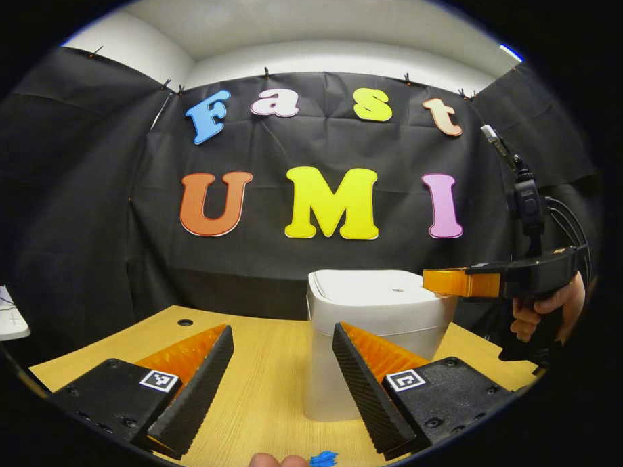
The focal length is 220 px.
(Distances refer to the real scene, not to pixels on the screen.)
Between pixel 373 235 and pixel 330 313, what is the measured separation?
59.7 cm

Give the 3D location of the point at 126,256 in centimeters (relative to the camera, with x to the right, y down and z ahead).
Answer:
(-74.9, 10.1, 64.0)

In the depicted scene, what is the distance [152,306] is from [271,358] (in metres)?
0.617

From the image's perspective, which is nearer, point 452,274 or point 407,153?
point 452,274

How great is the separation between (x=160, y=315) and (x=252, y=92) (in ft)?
3.725

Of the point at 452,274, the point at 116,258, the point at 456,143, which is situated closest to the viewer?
the point at 452,274

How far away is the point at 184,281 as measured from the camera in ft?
2.260

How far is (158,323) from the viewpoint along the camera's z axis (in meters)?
0.481

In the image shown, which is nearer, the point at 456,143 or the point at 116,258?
the point at 116,258

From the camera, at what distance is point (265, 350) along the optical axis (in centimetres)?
47.0

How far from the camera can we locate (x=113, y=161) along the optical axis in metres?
0.548

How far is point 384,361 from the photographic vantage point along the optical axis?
9.4 centimetres

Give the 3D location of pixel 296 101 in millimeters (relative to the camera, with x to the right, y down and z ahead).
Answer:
(-46, -677, 805)

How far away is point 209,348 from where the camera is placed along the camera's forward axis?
3.97 inches

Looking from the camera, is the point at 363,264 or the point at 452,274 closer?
the point at 452,274

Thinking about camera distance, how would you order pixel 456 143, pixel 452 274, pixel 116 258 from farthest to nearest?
pixel 456 143, pixel 116 258, pixel 452 274

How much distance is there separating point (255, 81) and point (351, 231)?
37.21 inches

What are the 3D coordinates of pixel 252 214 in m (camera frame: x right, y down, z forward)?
(-0.210, -0.076, 0.746)

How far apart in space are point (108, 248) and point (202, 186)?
48.5 cm

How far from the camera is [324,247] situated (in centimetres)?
74.1

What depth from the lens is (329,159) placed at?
0.789m

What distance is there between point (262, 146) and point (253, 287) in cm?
60.9

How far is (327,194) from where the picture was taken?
0.766m
